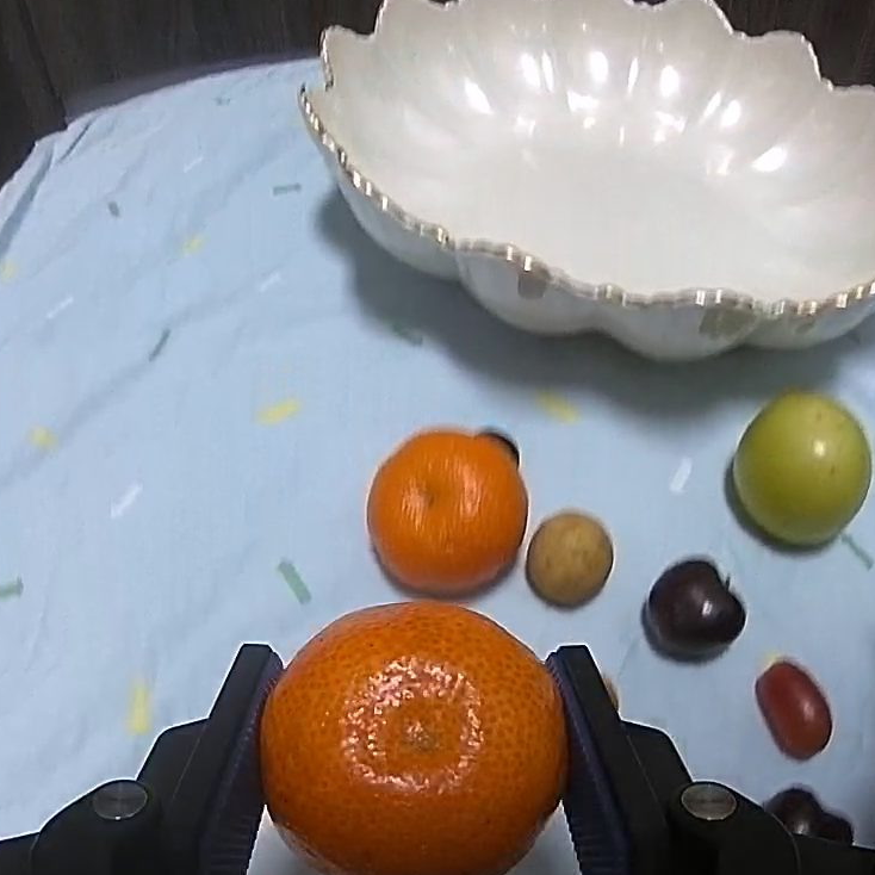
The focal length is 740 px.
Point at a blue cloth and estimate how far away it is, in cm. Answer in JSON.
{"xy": [136, 408], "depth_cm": 26.2}
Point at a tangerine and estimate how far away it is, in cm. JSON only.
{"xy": [413, 750], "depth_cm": 8.8}
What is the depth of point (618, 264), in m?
0.29
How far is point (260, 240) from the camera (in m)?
0.32
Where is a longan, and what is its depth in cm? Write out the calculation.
Position in the image: (571, 559)
Opposite edges: (546, 603), (591, 515)
Span in pixels = √((591 − 546)² + (603 − 515)²) = 99 px
True span ≈ 2.9 cm
Depth = focal length × true span ÷ span in pixels = 740 × 2.9 ÷ 99 = 21.7 cm
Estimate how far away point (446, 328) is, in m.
0.28
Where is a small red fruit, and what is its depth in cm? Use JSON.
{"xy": [792, 708], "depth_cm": 18.5}
